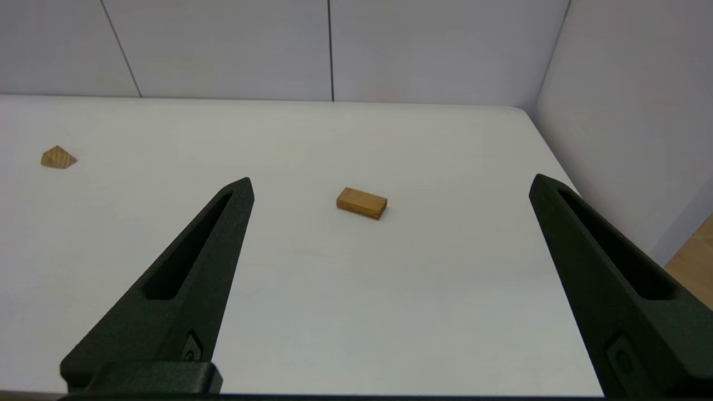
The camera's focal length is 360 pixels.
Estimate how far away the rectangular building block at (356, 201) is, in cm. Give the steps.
Actual size ≈ 6.2 cm
Endpoints: (338, 196), (385, 210)
Size in the image = √((385 − 338)² + (210 − 196)²) = 49 px
Depth = focal length × actual size ÷ size in the image = 360 × 6.2 ÷ 49 = 45.6 cm
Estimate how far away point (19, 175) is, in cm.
53.0
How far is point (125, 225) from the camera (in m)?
0.441
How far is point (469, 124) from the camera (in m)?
0.640
